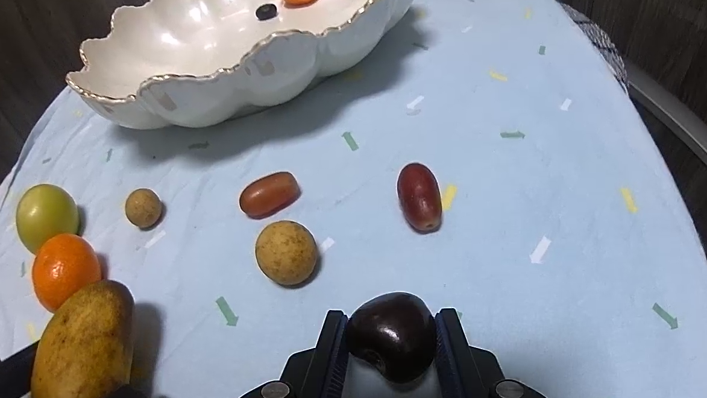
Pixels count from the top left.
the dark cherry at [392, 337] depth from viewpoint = 4.2 inches.
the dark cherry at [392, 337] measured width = 1.1 inches.
